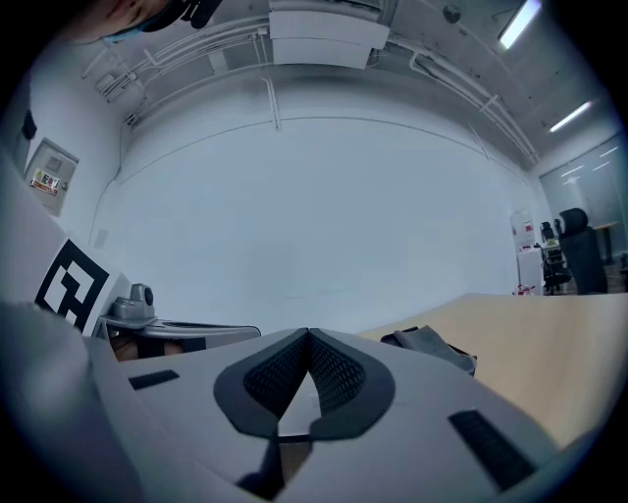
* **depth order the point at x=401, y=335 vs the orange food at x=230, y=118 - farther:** Not found
* **box in view:** True
